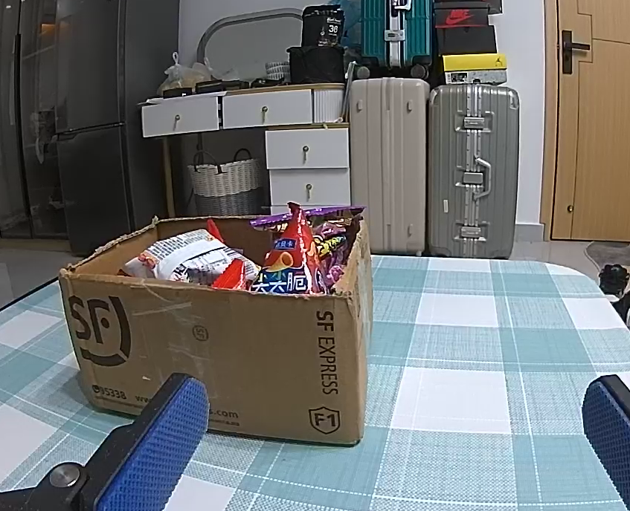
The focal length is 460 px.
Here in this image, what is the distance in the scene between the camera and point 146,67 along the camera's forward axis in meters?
2.19

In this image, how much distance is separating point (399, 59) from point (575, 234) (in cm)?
135.0

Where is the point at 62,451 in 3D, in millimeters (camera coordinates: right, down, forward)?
(-187, 137, 271)

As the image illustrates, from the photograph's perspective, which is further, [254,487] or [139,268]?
[139,268]

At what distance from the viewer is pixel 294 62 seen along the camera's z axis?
1.92 meters

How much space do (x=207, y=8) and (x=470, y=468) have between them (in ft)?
8.81

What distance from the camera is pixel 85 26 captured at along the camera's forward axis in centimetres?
204.8

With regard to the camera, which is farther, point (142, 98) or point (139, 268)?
point (142, 98)

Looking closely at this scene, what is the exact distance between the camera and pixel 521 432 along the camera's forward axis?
26.6 cm

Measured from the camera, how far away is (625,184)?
202.1cm

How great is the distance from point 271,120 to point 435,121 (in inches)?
28.01

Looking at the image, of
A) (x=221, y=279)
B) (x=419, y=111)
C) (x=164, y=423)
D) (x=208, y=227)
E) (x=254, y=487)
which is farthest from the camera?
(x=419, y=111)

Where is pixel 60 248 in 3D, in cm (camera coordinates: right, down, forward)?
(-162.3, -4.2, 257.2)

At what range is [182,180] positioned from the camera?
2.33 m

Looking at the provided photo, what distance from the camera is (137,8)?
2.03 metres

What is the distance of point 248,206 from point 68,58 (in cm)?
140.6

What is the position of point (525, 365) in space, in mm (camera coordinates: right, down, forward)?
(172, 93, 343)

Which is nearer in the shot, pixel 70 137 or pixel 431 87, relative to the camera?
pixel 431 87

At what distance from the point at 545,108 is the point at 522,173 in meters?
0.37

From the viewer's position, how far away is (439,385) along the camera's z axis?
1.098 feet

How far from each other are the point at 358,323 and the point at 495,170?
1.68 meters

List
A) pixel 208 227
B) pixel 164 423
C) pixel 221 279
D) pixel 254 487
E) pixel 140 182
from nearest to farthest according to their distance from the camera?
pixel 164 423 → pixel 254 487 → pixel 221 279 → pixel 208 227 → pixel 140 182

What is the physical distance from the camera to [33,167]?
250.8 centimetres
